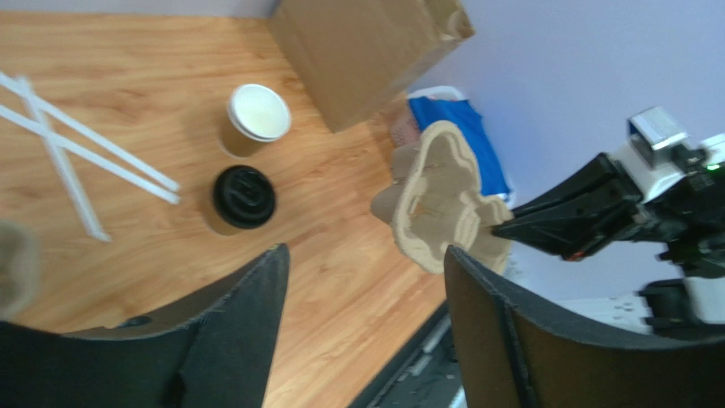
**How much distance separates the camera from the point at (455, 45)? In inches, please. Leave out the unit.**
23.4

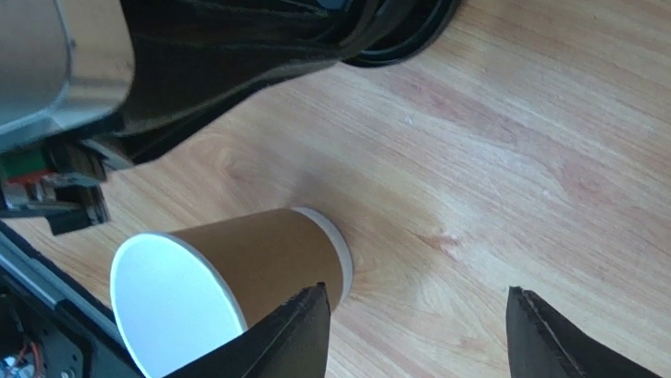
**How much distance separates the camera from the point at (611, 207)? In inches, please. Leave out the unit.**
9.0

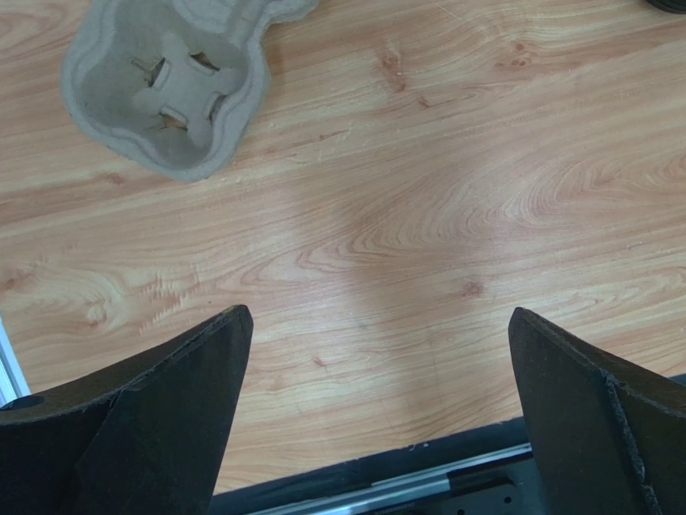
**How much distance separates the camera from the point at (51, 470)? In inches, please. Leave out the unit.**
2.5

